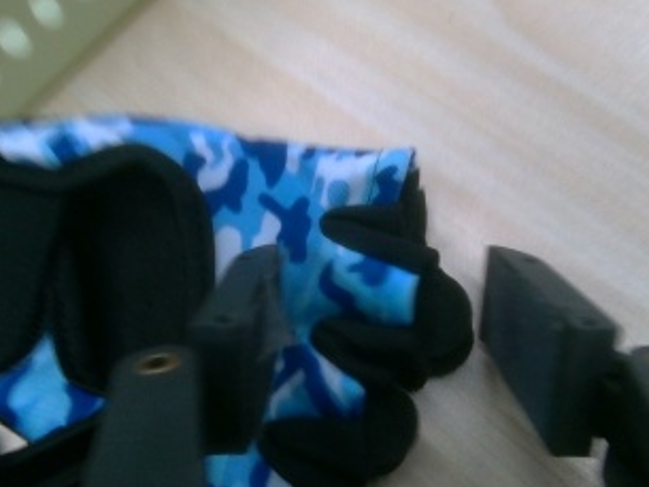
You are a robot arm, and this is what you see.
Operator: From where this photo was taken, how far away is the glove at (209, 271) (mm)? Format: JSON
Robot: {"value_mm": 99}
